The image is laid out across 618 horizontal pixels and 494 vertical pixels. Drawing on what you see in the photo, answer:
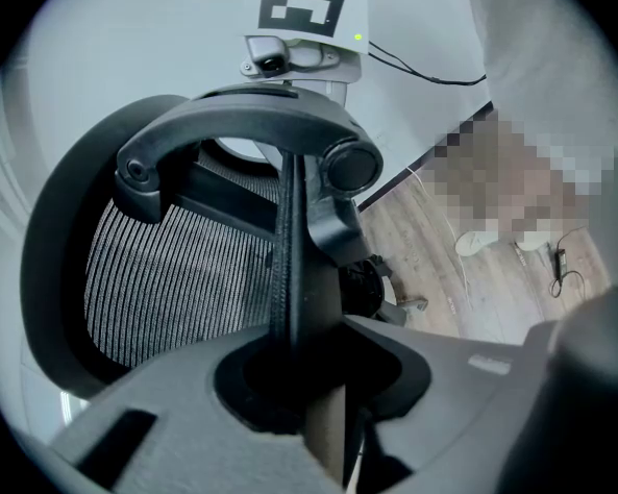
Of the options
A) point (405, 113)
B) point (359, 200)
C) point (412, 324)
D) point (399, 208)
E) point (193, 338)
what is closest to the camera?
point (193, 338)

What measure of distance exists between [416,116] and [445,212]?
649 mm

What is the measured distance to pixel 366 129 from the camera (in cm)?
79.6

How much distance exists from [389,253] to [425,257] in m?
0.28

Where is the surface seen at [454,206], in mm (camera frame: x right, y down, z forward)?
(942, -257, 780)

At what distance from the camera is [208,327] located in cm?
20.5

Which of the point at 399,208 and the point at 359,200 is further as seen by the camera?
the point at 359,200

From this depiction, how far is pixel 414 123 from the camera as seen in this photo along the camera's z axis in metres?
0.73

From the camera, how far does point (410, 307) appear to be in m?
0.92

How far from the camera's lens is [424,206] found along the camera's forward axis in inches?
37.80

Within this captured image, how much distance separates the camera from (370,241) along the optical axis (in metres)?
1.31

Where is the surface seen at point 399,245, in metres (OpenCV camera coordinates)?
(0.678, -0.010, 1.082)

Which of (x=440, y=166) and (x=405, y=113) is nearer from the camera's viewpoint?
(x=405, y=113)

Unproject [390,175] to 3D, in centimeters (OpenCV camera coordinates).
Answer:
(64.3, -56.6, 109.9)

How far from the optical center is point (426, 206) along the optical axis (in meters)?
0.95

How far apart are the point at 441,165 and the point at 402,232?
59.9 cm

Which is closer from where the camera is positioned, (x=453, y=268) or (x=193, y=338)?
(x=193, y=338)

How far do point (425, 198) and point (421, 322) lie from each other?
2.825 feet

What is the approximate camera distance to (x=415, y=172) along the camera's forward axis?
3.425ft

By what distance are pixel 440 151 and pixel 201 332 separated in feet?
5.23

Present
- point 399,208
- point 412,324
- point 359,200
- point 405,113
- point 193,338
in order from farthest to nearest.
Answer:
point 359,200 > point 399,208 > point 412,324 > point 405,113 > point 193,338

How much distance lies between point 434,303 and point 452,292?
0.14 meters

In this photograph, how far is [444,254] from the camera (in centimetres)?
80.5
